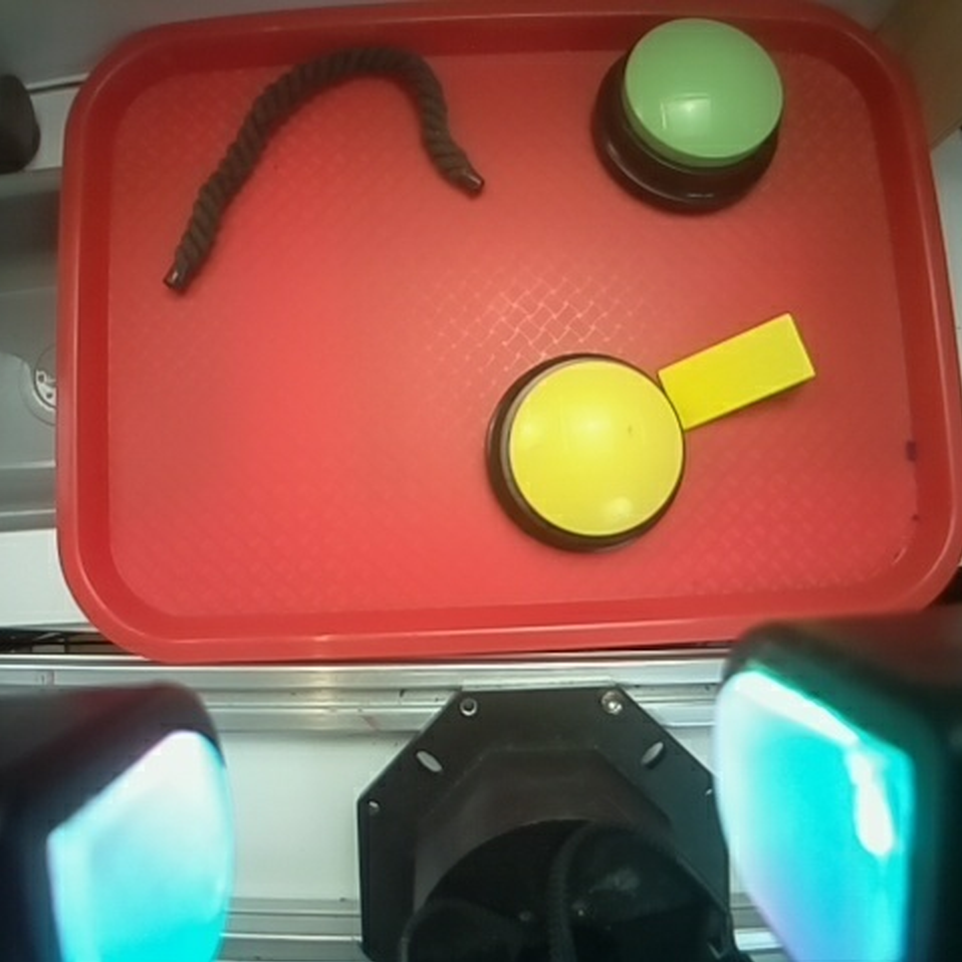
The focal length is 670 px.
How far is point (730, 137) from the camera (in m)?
0.285
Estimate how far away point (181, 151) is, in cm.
32.1
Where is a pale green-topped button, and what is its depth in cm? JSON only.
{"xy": [695, 105], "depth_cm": 28.4}
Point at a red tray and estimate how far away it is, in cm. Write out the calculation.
Location: (376, 505)
Endpoints: (60, 348), (948, 304)
Span in pixels = sqrt((948 - 60)^2 + (348 - 304)^2) = 889 px
Actual span ≈ 42.0 cm
Depth = focal length * actual span / span in pixels = 670 * 42.0 / 889 = 31.7 cm
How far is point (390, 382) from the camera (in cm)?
31.2
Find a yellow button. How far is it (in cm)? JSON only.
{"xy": [593, 448], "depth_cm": 28.4}
